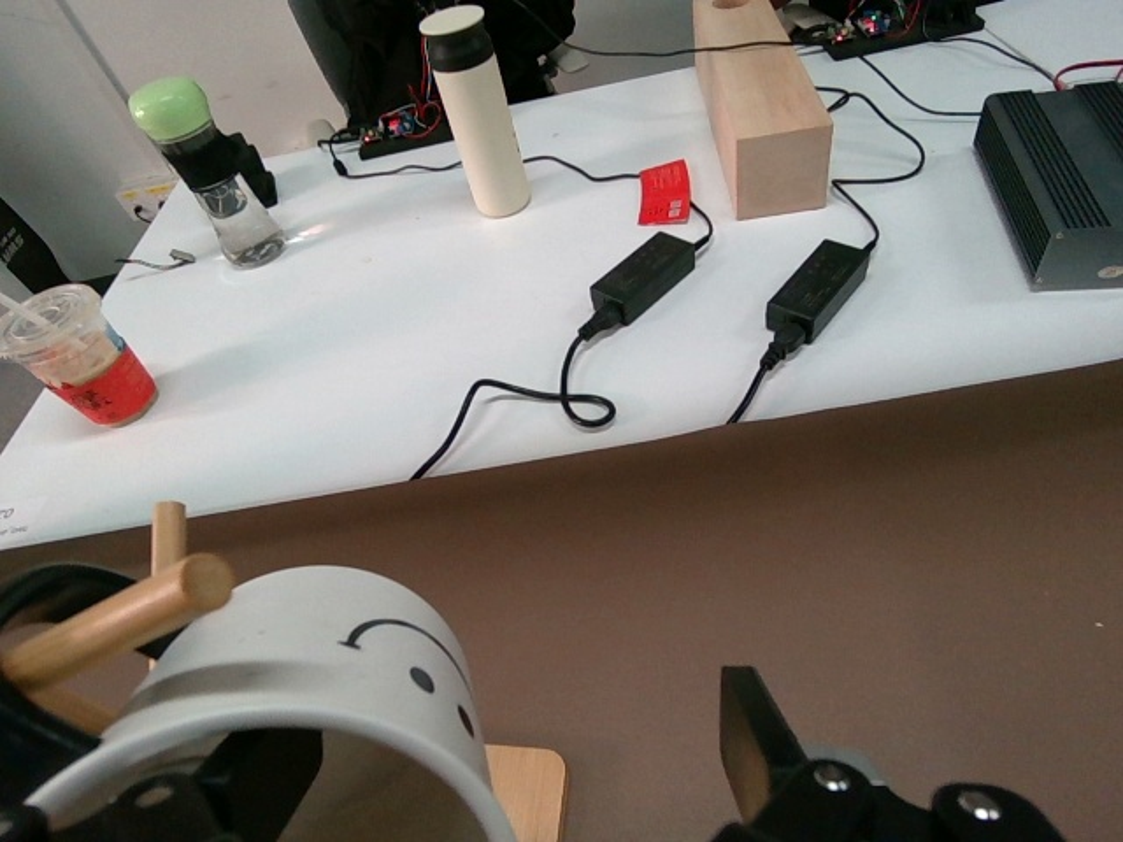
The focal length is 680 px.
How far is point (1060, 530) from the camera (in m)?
0.433
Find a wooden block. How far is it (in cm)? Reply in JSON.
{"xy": [769, 121], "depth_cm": 67.1}
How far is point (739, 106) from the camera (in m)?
0.702
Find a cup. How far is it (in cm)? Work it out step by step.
Position in the image: (67, 346)
Opposite edges: (31, 298), (113, 424)
Size in the image = √((113 − 31)² + (424 − 298)²) = 150 px
Actual size ≈ 13.6 cm
Distance from the camera = focal length × actual size / size in the image = 680 × 13.6 / 150 = 61.7 cm
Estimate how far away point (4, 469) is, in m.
0.669
